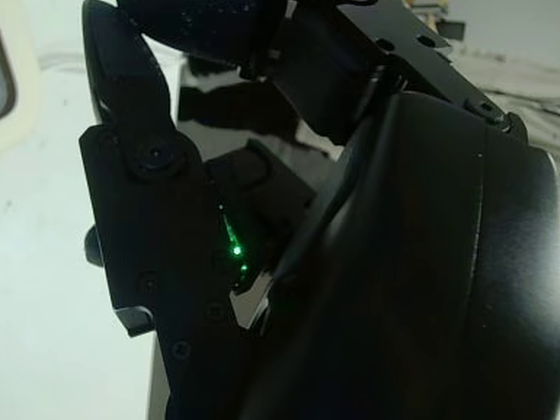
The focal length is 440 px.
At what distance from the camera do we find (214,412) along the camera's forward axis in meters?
0.067

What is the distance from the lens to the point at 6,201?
1.393 ft

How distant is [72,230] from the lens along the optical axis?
508 millimetres

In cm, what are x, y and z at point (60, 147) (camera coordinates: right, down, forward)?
(-24.3, -6.9, 46.9)

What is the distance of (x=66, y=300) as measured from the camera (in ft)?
1.698

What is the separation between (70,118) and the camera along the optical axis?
47.4cm

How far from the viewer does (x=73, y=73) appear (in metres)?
0.467

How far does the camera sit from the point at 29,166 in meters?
0.440

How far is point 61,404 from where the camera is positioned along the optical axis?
1.779ft

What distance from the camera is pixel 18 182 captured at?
431 millimetres
